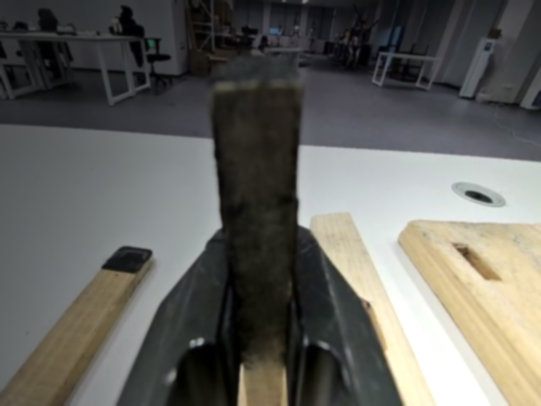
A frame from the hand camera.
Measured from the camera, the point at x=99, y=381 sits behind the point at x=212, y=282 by 0.06 meters.
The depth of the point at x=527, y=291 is 0.15 meters.
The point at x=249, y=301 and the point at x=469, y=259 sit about 0.18 meters from each other.
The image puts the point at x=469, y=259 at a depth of 0.17 meters.
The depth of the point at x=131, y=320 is 0.14 meters.
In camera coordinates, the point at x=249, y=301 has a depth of 0.06 meters.
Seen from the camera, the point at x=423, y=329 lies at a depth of 0.15 meters.
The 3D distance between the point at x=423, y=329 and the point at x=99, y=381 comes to 0.17 meters.
